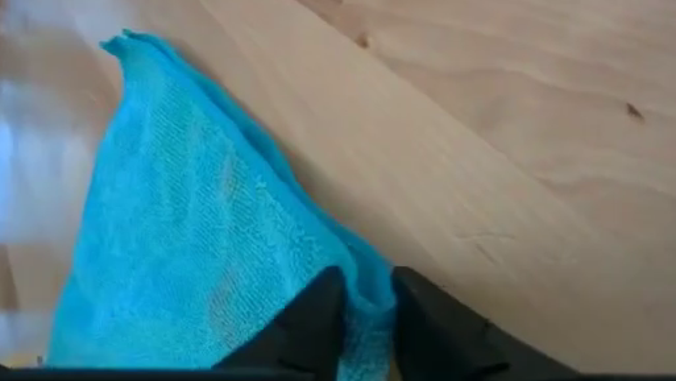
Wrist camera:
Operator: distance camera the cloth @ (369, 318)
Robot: approx. 9.9cm
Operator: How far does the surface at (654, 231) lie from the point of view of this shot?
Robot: approx. 7.1cm
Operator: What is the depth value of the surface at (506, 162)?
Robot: approx. 8.7cm
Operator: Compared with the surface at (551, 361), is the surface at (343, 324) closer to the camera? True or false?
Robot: false
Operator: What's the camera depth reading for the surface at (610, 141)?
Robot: approx. 7.5cm
